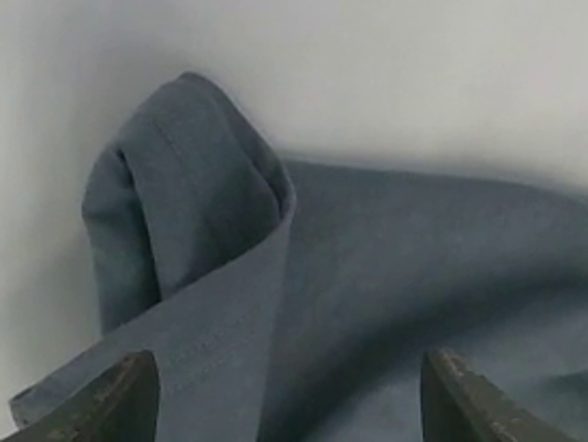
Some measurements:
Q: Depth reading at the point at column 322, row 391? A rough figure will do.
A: 10in
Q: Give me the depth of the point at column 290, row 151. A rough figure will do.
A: 9in
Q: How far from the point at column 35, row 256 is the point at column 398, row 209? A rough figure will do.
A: 4in
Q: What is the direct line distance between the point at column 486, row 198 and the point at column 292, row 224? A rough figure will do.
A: 2in
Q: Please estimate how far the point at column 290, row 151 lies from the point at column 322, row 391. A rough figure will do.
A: 3in
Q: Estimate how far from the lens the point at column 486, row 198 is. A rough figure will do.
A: 10in
